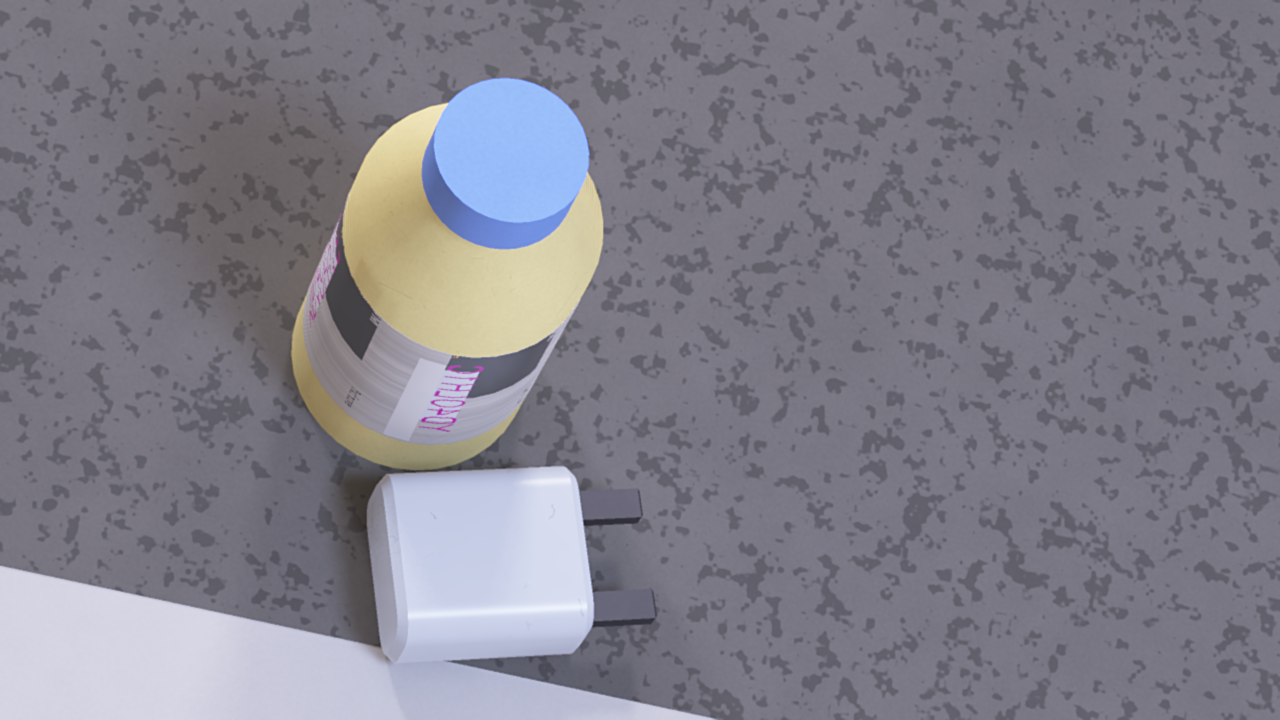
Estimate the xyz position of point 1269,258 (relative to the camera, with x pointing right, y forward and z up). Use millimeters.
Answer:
(139, 1072, 22)

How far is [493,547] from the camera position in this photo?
0.980 meters

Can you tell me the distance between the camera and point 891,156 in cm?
106.0

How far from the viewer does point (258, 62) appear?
1.034 m

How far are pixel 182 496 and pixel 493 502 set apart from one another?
0.212 feet

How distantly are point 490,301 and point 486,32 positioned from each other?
0.128 metres

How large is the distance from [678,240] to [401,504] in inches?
3.94

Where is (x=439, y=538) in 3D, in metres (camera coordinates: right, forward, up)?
(-0.040, 0.978, -0.036)

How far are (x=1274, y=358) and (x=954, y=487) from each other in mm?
82

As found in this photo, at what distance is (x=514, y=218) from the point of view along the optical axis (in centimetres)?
91.5

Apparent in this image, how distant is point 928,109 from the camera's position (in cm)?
106.6

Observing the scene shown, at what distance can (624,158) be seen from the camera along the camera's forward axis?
1.045 meters

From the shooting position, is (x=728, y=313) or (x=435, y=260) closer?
(x=435, y=260)

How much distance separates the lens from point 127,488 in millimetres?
991

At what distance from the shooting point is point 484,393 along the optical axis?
971 millimetres

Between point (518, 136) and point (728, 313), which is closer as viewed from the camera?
point (518, 136)
